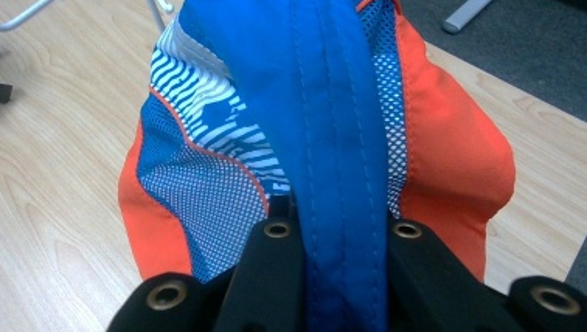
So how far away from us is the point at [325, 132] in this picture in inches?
3.1 inches.

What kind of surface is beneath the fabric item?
A light wood-look surface

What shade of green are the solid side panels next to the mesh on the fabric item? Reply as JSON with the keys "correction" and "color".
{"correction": "The solid side panels are not green.", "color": "orange-red"}

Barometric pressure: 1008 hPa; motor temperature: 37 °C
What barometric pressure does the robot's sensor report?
1008 hPa

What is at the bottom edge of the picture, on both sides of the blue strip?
They are the black gripper's fingers, with round metal-rimmed holes.

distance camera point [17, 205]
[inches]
13.5 inches.

